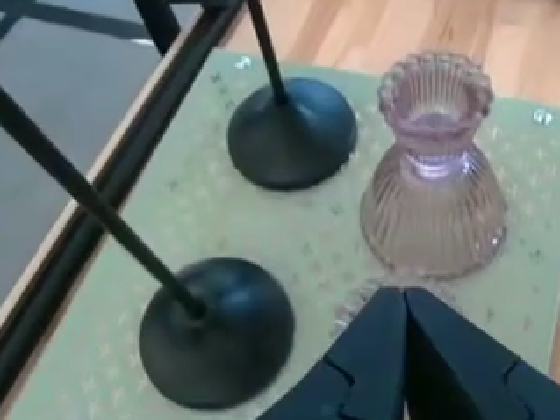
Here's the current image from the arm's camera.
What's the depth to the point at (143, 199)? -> 31.6 cm
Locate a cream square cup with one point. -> I'd need a view that shows the cream square cup, and this one doesn't.
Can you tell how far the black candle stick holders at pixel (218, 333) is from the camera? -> 24.2 cm
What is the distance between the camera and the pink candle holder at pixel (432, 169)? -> 21.3 cm
